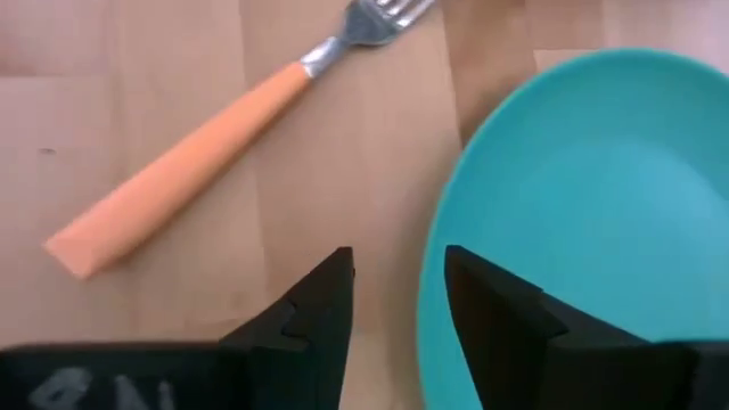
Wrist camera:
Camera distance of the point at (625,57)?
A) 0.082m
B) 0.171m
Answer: B
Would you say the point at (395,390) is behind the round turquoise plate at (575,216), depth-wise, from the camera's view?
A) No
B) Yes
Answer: A
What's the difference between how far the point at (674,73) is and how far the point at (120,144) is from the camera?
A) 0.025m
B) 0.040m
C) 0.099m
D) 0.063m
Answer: B
